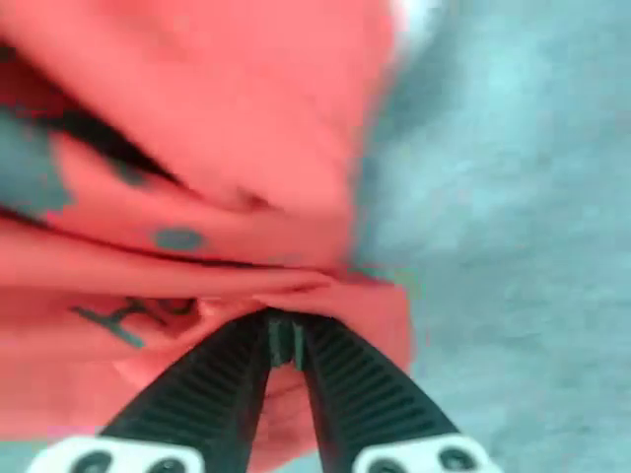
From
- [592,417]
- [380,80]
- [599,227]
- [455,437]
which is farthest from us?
[592,417]

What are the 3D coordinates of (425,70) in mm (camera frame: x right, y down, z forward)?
(27, -44, 119)

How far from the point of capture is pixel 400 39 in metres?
0.114

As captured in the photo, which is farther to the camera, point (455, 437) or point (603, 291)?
point (603, 291)

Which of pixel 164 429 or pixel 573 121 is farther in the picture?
pixel 573 121

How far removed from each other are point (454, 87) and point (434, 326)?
0.075 metres

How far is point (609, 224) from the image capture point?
0.447 ft

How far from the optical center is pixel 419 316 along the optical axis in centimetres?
14.5

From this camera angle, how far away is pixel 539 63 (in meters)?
0.119

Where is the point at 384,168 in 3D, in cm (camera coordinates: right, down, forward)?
(1.7, -2.0, 12.8)

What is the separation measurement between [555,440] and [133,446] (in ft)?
0.502

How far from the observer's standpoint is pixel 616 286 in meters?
0.144

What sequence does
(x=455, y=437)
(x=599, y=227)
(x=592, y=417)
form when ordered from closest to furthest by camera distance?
1. (x=455, y=437)
2. (x=599, y=227)
3. (x=592, y=417)

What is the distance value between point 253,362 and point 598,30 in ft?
0.402

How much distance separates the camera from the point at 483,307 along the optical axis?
145 mm

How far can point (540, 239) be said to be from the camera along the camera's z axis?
0.451ft

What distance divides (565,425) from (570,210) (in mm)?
83

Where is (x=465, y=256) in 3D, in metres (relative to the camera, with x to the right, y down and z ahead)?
(0.044, 0.006, 0.138)

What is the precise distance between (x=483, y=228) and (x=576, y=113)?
0.040 meters

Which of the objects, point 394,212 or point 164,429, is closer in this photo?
point 164,429

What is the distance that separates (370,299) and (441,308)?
3.3cm

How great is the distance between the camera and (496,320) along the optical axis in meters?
0.147

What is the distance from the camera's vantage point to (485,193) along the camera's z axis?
0.131 m
